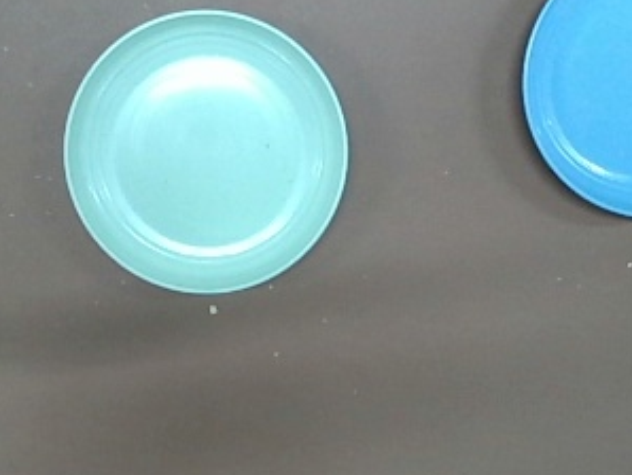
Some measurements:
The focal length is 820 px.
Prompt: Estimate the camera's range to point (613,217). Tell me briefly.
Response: Point (613,217) sits about 62.5 centimetres away.

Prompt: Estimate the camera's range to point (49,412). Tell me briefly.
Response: Point (49,412) sits about 61.0 centimetres away.

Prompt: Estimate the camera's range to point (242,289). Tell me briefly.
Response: Point (242,289) sits about 60.8 centimetres away.

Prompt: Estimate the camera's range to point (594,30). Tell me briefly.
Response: Point (594,30) sits about 59.2 centimetres away.

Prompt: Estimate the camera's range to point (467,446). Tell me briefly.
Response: Point (467,446) sits about 64.8 centimetres away.

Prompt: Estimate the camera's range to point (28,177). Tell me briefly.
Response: Point (28,177) sits about 57.9 centimetres away.

